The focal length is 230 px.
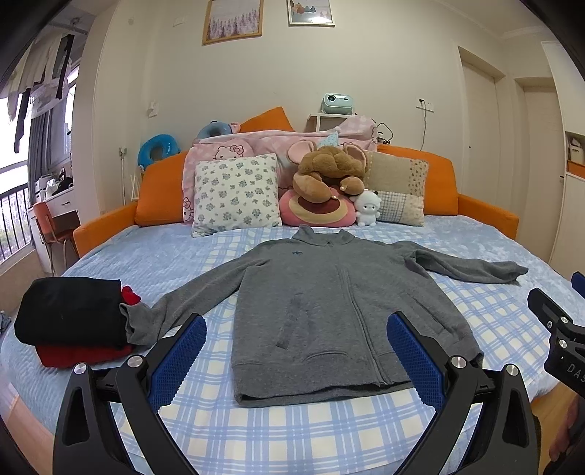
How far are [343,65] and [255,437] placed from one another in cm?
178.9

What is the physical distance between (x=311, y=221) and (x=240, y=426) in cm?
81.8

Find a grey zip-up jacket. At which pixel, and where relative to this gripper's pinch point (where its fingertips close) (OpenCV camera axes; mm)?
(329,303), offset (63, 60, 273)

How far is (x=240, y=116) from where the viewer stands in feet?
4.049

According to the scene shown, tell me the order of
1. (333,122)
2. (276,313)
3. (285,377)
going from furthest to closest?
(333,122), (276,313), (285,377)

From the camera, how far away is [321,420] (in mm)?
222

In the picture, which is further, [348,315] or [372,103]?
[372,103]

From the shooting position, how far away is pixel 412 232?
884 millimetres

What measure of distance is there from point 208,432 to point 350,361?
0.728 ft

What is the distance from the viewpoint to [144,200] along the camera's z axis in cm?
105.0

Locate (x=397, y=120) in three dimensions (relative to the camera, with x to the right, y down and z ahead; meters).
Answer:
(0.710, -0.919, 1.251)

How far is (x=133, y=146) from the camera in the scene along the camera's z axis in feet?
3.915

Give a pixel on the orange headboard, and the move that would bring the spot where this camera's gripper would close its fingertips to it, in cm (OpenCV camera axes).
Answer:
[161,186], offset (-74.5, -39.8, 91.8)

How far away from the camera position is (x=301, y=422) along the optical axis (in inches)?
8.68

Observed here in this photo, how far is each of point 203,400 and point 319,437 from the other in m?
0.168

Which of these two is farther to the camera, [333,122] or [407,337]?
[333,122]

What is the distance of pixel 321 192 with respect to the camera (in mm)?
905

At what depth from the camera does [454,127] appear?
1.247 meters

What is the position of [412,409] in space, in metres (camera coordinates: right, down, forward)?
(0.156, 0.211, 0.214)
